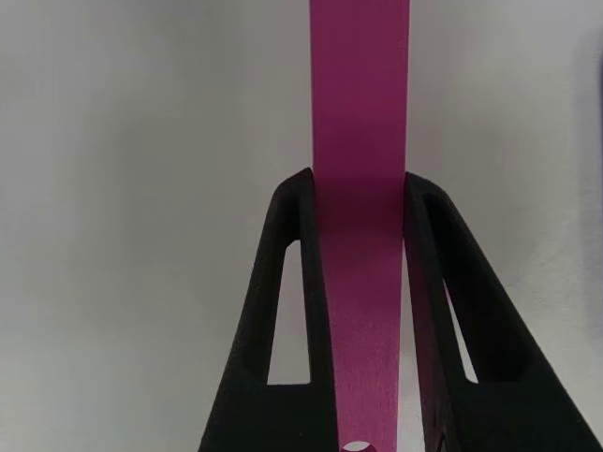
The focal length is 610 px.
### Could you estimate how far pixel [468, 125] is from the camera (inches)? Tell me briefly.
6.1 inches from the camera.

### Could you estimate how far pixel [499, 13] is from the camera (inches)? Tell me briefly.
5.9 inches from the camera.

### Could you estimate how far pixel [460, 31] is from the camera (inches)? Tell me briefly.
6.0 inches from the camera.

### Could you estimate how far pixel [233, 209] is from the camera (inches)? Tell me briefly.
6.3 inches from the camera.

### Could you estimate how far pixel [119, 328] is from the camera (inches)? Tell me briefly.
6.5 inches from the camera.

